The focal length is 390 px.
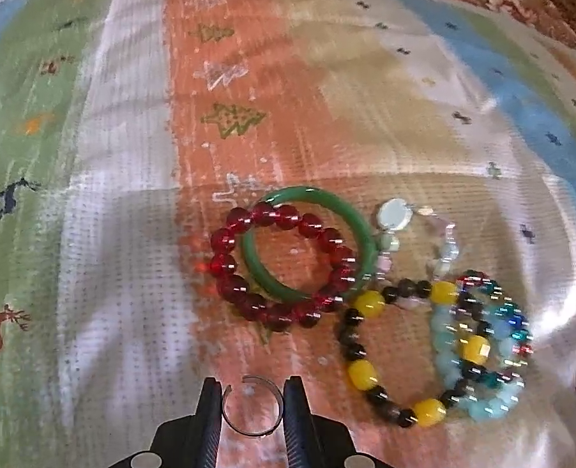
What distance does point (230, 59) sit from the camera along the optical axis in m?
0.303

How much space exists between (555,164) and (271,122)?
10.65 inches

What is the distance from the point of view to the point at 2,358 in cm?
13.9

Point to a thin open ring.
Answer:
[251, 409]

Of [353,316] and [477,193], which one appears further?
[477,193]

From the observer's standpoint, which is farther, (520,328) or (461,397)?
(520,328)

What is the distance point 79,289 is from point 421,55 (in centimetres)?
38.4

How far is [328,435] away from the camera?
0.083 meters

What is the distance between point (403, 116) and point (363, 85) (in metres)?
0.044

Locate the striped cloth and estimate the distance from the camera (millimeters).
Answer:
(130, 231), 193 millimeters

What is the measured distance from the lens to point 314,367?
0.171 meters

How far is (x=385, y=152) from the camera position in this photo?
10.30 inches

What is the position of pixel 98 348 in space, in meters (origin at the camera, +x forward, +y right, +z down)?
(0.154, -0.084, 0.049)

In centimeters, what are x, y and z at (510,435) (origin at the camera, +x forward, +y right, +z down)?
(16.5, 12.2, 10.0)

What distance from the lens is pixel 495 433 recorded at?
16.4 cm

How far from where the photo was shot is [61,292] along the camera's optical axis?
6.49 inches

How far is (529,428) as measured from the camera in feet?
0.551

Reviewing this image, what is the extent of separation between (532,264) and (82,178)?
293 millimetres

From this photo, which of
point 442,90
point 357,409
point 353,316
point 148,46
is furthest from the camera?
point 442,90
